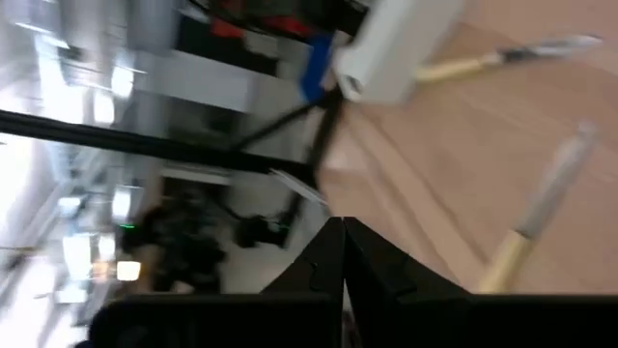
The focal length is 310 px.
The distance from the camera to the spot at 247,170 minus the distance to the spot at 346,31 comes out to 0.15 m.
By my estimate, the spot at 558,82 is 0.28 m from the camera.
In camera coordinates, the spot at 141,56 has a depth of 4.55 m.
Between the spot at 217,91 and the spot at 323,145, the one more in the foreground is the spot at 323,145.
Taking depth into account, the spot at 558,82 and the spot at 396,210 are 0.26 m apart.
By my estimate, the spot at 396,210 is 0.48 m from the camera.
